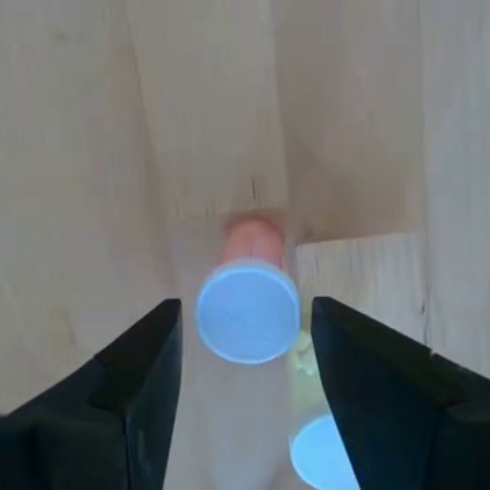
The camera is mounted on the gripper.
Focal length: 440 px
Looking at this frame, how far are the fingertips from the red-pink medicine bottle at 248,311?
0.007 m
